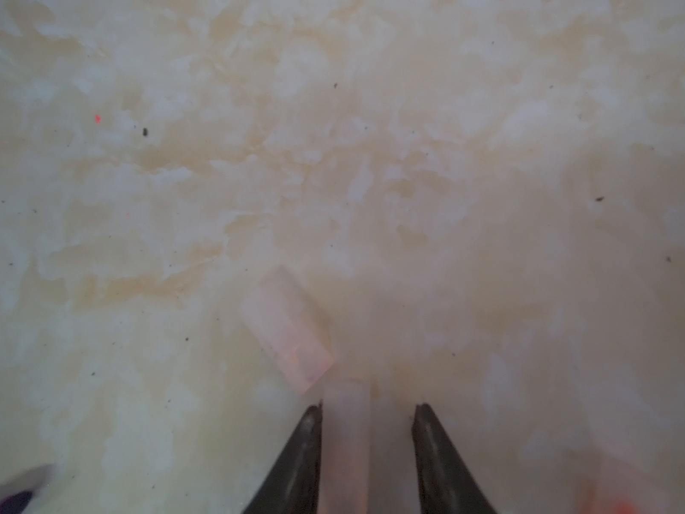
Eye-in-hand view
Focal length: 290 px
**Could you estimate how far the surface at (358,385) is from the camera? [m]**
About 0.101 m.

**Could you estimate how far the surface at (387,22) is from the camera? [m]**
About 0.124 m.

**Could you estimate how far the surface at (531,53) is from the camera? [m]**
About 0.112 m.

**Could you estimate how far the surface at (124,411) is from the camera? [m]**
About 0.112 m.

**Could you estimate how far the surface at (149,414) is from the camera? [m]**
About 0.111 m.

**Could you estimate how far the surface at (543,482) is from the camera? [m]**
About 0.088 m.

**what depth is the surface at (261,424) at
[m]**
About 0.104 m.

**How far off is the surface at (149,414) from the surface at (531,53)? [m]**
About 0.197 m.

